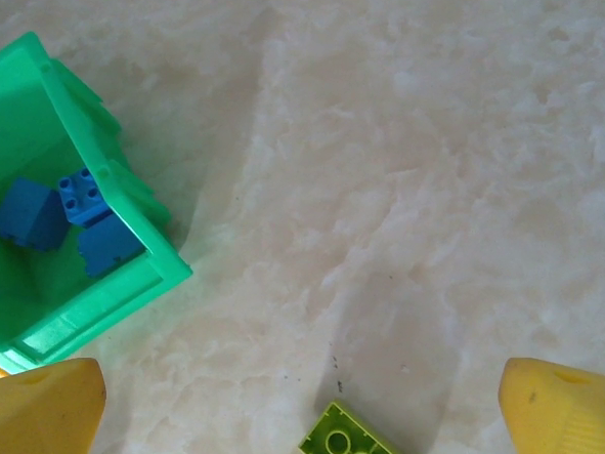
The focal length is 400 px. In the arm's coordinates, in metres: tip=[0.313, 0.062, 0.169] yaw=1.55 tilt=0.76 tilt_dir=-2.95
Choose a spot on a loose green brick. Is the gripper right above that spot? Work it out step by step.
Loose green brick: at (353, 450)
Going straight down, the gripper lands at: (352, 358)
Gap right in the image ≈ 0.000 m
Gap up in the image ≈ -0.046 m
Image right, in the arm's axes = (cos(yaw), sin(yaw)) = (cos(1.55), sin(1.55)) = (0.021, 1.000)
Image up, in the arm's axes = (-sin(yaw), cos(yaw)) = (-1.000, 0.021)
Move = gap right × image right + gap up × image up = 0.000 × (0.021, 1.000) + (-0.046) × (-1.000, 0.021) = (0.046, -0.001) m
New position = tip + move = (0.313, 0.062) + (0.046, -0.001) = (0.359, 0.061) m
Distance to move = √(0.046² + (-0.001)²) = 0.046 m
Lined up (within 0.02 m)? 0.046 ≥ 0.02, so no
